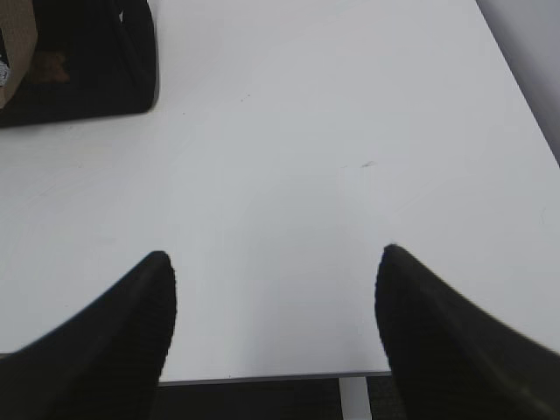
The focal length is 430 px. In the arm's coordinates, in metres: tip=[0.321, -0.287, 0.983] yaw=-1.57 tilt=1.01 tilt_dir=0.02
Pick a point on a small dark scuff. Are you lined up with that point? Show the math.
Small dark scuff: at (367, 164)
Spot straight below the gripper: (280, 408)
Offset right in the picture ≈ 0.084 m
Offset up in the picture ≈ 0.197 m
Picture right, in the arm's axes = (cos(yaw), sin(yaw)) = (cos(-1.57), sin(-1.57)) = (0.001, -1.000)
Picture up, in the arm's axes = (-sin(yaw), cos(yaw)) = (1.000, 0.001)
Move = offset right · picture right + offset up · picture up = 0.084 · (0.001, -1.000) + 0.197 · (1.000, 0.001) = (0.197, -0.084) m
Goal = tip + move = (0.321, -0.287) + (0.197, -0.084) = (0.518, -0.371) m
Length of the move = √(0.197² + (-0.084)²) = 0.214 m
Lined up (within 0.02 m)? 0.214 ≥ 0.02, so no
